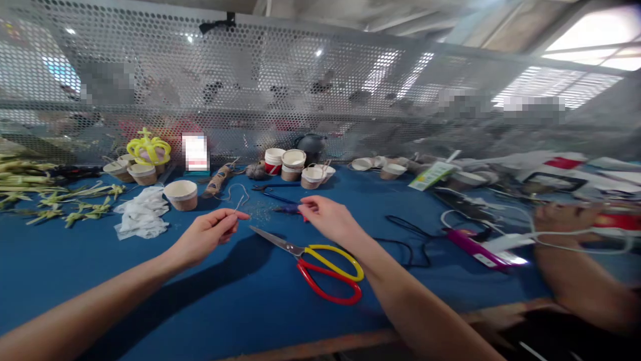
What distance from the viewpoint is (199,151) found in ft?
1.485

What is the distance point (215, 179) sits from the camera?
1.354 ft

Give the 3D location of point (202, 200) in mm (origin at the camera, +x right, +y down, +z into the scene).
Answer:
(-324, 80, 382)

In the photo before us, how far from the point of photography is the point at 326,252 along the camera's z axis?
35.8 centimetres

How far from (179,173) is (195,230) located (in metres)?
0.410

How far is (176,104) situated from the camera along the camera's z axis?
51.1cm

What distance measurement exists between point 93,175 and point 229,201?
462mm

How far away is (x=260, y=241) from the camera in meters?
0.321

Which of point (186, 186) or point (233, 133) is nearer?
point (186, 186)

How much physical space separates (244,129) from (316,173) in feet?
1.323

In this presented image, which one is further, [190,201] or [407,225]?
[407,225]

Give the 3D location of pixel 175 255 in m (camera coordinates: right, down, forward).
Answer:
(-0.160, 0.119, 0.142)

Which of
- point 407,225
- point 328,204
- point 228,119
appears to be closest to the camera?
point 328,204

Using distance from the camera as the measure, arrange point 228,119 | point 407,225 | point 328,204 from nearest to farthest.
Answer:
1. point 328,204
2. point 407,225
3. point 228,119

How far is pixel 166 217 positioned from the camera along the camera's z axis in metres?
0.281

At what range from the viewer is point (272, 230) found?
1.176ft

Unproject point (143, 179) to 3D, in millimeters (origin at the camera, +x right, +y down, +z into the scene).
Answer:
(-484, -2, 309)

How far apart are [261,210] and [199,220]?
22.7 centimetres

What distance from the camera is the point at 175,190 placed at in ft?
0.921

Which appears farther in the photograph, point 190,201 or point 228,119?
point 228,119

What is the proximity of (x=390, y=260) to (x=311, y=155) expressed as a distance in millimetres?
429

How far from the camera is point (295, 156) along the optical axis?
0.561 metres

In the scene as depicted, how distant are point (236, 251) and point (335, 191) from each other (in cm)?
40.1
